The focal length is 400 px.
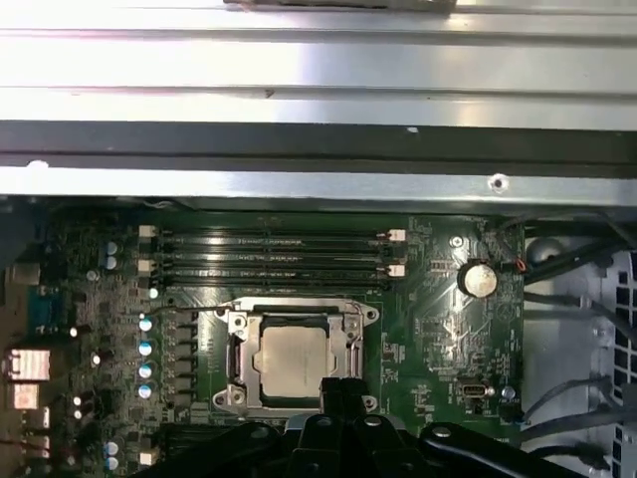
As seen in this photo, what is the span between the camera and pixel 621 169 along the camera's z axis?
99mm

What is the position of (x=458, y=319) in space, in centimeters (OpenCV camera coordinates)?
(9.0, 4.7, 25.1)

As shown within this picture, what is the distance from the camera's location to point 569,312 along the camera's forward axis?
26.5 cm

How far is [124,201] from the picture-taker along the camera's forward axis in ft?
0.736

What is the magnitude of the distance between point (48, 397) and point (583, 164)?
0.940 ft

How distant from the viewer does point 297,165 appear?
0.325 ft

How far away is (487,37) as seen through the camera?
275 millimetres

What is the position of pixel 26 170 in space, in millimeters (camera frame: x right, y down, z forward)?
(-74, -19, 99)

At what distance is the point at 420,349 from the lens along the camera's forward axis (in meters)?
0.251

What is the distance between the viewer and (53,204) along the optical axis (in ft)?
0.676

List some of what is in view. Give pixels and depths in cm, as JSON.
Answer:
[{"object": "green motherboard", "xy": [437, 329], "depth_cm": 25.1}, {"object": "metal-framed socket", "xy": [237, 351], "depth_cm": 24.7}, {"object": "cpu", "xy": [296, 363], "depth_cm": 24.3}]

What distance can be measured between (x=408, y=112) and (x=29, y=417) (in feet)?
1.025

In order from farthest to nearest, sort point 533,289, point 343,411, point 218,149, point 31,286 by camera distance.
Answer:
1. point 533,289
2. point 31,286
3. point 343,411
4. point 218,149

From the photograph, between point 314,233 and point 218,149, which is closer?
point 218,149

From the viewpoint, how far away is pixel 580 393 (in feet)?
0.867

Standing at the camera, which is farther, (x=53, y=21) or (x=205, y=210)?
(x=53, y=21)

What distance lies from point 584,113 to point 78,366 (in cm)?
38.3

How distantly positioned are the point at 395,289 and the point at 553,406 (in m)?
0.138
